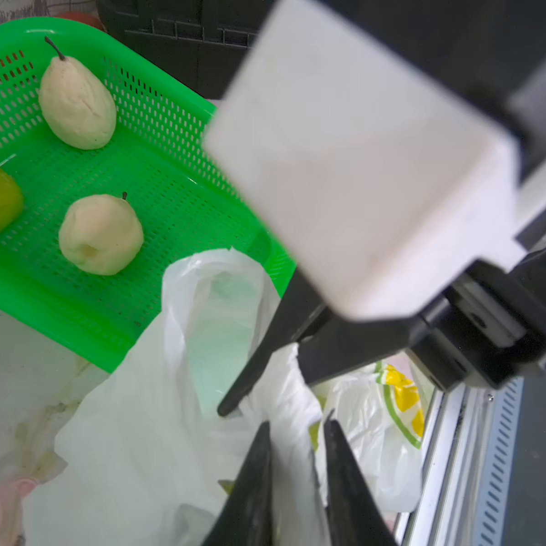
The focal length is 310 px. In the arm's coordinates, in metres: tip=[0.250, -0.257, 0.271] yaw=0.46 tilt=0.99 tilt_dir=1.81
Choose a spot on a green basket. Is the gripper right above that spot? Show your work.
Green basket: pixel (153, 189)
Spot straight below the gripper: (300, 438)
Offset right in the picture ≈ -0.117 m
Offset up in the picture ≈ 0.261 m
Picture right, in the arm's axes = (cos(yaw), sin(yaw)) = (cos(0.46), sin(0.46)) = (0.896, 0.444)
Picture up, in the arm's axes = (-sin(yaw), cos(yaw)) = (-0.444, 0.896)
Move = offset right × picture right + offset up × picture up = -0.117 × (0.896, 0.444) + 0.261 × (-0.444, 0.896) = (-0.221, 0.182) m
Target = tip + move = (0.250, -0.257) + (-0.221, 0.182) = (0.029, -0.075) m
Length of the move = √((-0.221)² + 0.182²) = 0.286 m
Lined up (within 0.02 m)? 0.286 ≥ 0.02, so no
